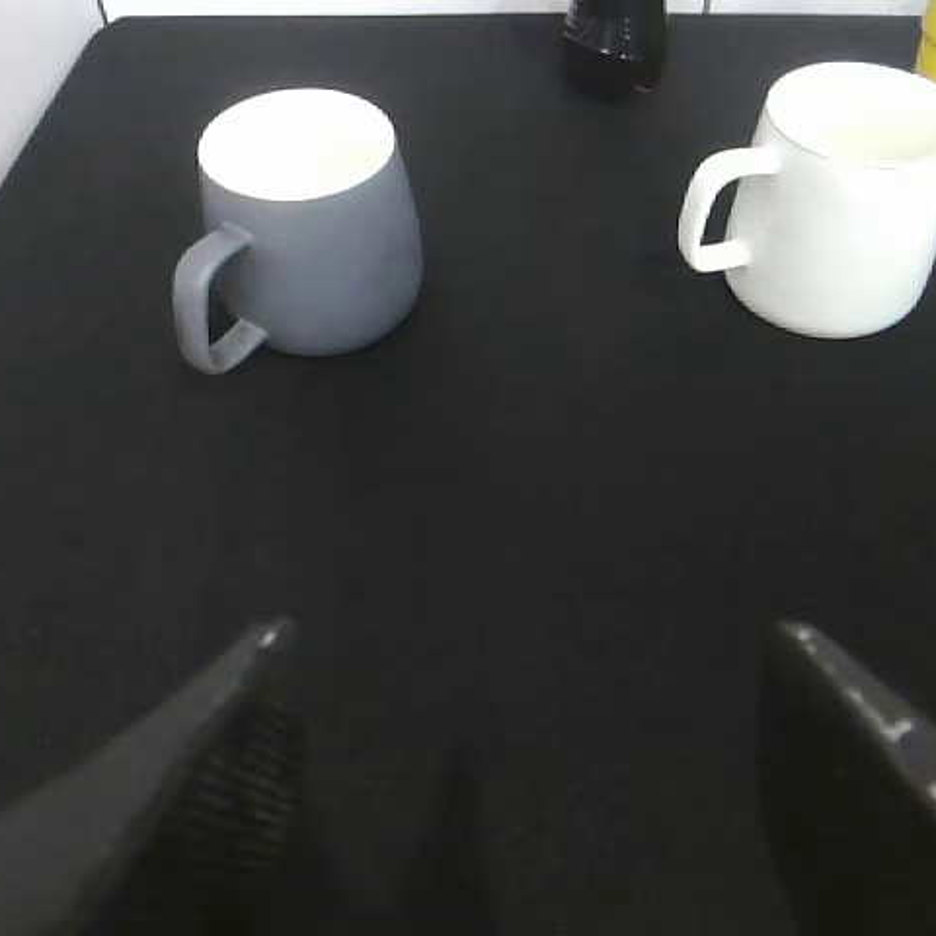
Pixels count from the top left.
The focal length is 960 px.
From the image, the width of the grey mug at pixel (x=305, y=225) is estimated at 0.090 m.
